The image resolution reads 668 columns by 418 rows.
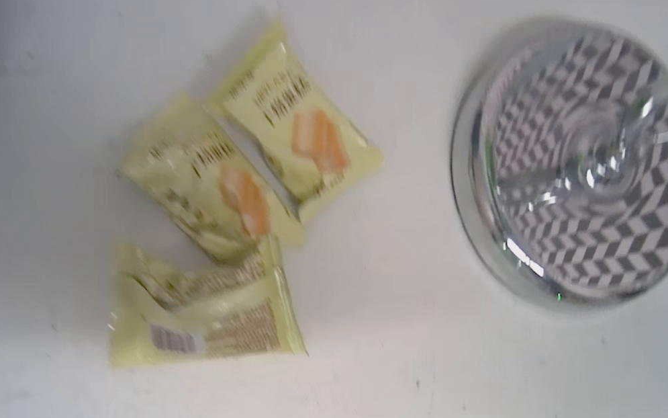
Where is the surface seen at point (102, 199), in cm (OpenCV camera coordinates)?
(-11.2, -0.3, 20.9)

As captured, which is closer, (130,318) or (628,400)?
(130,318)

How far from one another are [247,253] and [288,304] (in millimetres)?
30

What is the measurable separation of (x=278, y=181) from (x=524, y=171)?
0.433ft

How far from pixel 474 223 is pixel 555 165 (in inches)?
1.96

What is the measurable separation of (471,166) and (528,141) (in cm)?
3.1

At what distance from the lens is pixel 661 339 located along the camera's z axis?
0.979 ft

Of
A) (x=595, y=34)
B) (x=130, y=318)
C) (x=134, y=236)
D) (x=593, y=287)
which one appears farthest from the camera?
(x=595, y=34)

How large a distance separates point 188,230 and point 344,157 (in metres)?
0.087

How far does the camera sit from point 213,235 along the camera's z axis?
208mm

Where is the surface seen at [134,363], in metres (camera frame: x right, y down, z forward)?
(-0.091, 0.066, 0.187)

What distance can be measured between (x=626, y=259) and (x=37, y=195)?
30.7 centimetres

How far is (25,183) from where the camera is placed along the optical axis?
0.199 meters

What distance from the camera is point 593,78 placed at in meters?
0.287

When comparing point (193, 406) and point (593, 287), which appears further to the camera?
point (593, 287)

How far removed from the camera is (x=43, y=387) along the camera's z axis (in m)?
0.181

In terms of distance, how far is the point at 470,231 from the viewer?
267 mm

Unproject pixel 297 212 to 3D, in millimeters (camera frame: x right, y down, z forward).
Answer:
(-19, 3, 234)

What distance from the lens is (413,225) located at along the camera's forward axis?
0.854 feet

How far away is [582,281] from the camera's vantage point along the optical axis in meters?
0.260

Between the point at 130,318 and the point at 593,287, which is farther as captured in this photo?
the point at 593,287

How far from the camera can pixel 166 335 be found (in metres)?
0.187

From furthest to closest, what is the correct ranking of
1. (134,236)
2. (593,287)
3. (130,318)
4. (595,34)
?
(595,34)
(593,287)
(134,236)
(130,318)
